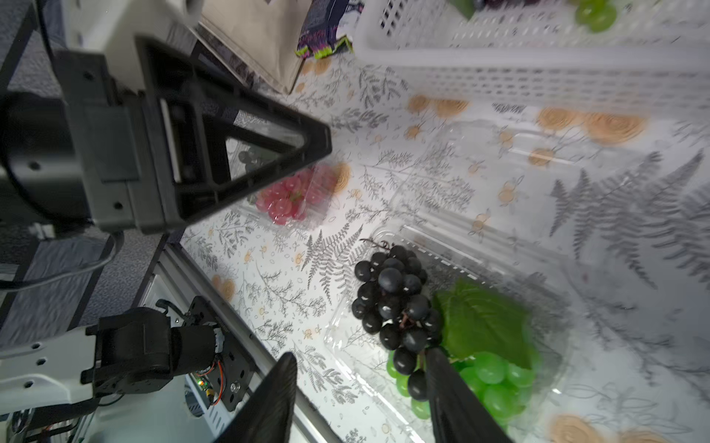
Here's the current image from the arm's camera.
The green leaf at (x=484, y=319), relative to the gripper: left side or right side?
right
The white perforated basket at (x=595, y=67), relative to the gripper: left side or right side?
right
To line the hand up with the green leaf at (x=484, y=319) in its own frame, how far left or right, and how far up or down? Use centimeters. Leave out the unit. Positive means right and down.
9.1, 5.1
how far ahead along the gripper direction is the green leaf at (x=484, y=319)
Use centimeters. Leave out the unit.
7.1
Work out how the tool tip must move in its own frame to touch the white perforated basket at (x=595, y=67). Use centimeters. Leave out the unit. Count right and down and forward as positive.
13.5, -9.9, 10.3
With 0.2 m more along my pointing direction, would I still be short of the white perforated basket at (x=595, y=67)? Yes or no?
No
